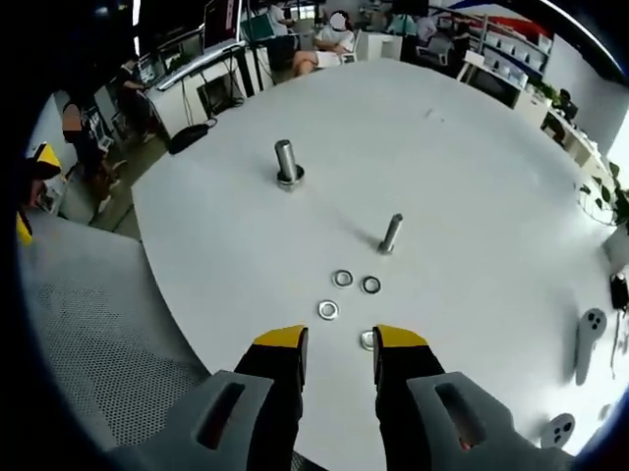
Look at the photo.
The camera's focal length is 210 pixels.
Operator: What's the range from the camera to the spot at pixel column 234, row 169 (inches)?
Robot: The camera is 11.1 inches from the spot at pixel column 234, row 169.
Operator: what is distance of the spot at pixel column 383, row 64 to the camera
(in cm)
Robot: It's roughly 62.5 centimetres from the lens.
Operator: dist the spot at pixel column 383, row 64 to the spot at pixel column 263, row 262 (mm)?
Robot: Somewhere around 903 millimetres.
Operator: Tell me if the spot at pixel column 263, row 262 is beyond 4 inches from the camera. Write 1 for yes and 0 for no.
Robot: 1
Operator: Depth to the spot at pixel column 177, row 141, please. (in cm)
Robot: About 33.1 centimetres from the camera.
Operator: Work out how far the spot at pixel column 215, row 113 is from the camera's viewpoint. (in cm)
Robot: 192.3 centimetres or so.
